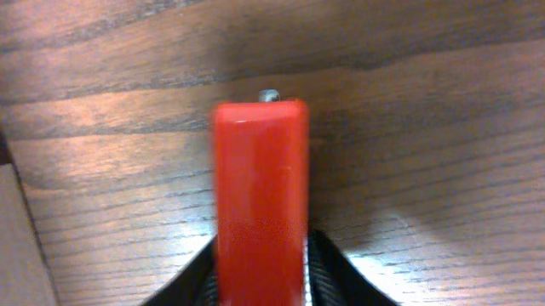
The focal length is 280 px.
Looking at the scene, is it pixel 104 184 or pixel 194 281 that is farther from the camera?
pixel 104 184

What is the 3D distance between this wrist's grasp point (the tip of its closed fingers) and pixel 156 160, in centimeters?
5.2

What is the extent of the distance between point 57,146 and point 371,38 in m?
0.119

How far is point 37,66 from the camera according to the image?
3.93 inches

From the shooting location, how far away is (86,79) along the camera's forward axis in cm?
9.8

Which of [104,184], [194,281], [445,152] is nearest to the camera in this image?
[194,281]

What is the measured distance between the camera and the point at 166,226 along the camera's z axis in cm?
10.5

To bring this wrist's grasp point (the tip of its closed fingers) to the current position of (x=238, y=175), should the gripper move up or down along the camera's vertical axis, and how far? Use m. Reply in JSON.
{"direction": "up", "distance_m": 0.029}

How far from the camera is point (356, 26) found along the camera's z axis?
0.081 meters

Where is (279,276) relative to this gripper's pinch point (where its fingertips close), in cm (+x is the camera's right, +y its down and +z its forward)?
(0.3, -0.3, -2.4)

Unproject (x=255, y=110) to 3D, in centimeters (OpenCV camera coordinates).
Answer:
(-0.4, -1.0, 6.6)

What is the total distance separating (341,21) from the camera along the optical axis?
0.082 m

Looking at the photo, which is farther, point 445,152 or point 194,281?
point 445,152

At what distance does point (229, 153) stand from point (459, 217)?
3.02 inches

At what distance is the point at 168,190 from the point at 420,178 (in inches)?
3.42

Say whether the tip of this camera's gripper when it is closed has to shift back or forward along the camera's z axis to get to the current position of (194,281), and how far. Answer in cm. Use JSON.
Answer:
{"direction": "back", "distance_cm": 3.2}

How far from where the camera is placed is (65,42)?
0.316ft

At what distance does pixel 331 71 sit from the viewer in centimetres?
8.5

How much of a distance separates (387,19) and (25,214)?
0.507 ft

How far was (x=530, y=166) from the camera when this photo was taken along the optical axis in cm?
8.2

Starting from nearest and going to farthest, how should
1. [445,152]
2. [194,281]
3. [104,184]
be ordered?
[194,281]
[445,152]
[104,184]

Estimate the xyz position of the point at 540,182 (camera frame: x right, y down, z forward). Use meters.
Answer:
(0.081, 0.009, 0.082)

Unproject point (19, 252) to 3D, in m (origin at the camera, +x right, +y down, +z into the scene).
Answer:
(-0.108, 0.043, 0.118)

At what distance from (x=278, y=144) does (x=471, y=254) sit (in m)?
0.077

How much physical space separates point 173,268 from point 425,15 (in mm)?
123

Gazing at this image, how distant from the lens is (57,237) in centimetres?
11.4
